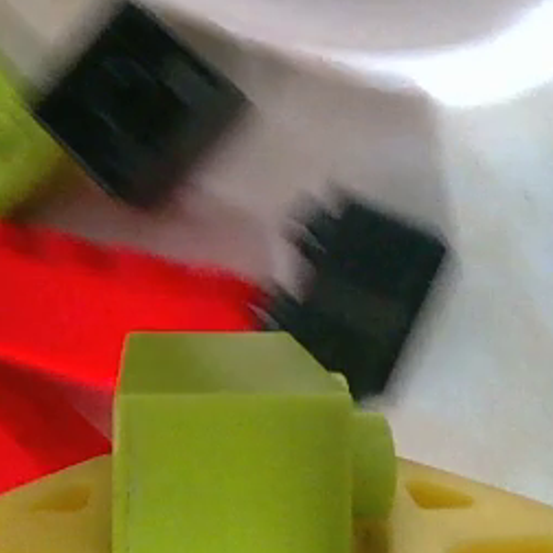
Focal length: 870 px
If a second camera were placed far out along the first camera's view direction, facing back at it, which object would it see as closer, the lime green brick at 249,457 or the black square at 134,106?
The black square.

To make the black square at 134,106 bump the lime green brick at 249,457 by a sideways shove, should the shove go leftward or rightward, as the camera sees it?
Rightward.

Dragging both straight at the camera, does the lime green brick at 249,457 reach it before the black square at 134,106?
Yes.

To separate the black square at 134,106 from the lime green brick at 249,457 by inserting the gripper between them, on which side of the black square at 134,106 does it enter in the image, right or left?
Right.

